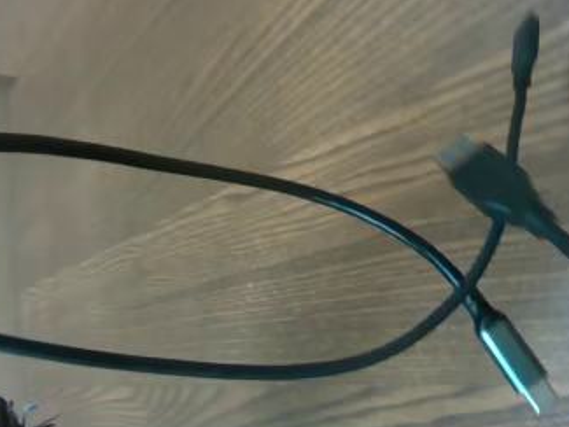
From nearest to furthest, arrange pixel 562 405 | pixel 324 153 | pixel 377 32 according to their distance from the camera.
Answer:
pixel 562 405 < pixel 377 32 < pixel 324 153

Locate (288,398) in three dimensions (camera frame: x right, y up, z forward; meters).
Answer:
(0.003, -0.135, 0.414)

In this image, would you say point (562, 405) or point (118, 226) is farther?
point (118, 226)

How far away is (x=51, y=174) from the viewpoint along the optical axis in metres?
0.86

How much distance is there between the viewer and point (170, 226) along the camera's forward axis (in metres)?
0.56

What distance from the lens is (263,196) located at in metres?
0.44

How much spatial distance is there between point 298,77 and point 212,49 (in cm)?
12.7

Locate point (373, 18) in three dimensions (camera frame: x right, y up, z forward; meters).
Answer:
(0.056, 0.121, 0.352)

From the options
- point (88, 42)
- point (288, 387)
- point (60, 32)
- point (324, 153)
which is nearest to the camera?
point (324, 153)

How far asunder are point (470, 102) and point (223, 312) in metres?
0.28

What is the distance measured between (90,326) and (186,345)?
0.25 metres

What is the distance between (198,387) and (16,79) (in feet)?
2.50

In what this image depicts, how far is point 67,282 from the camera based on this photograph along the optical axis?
80.2cm

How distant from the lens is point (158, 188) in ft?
1.91

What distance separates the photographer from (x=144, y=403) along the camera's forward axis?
0.61 metres

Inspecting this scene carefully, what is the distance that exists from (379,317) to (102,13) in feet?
1.82

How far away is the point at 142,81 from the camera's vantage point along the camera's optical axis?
61.6cm

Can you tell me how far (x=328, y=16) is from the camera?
0.39 m

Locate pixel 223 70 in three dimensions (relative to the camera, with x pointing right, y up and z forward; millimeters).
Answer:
(-51, 121, 489)

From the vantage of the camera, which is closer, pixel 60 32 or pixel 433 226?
pixel 433 226

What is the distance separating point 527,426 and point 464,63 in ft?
0.61

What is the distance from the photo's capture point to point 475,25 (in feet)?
0.97

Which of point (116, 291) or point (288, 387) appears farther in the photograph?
point (116, 291)
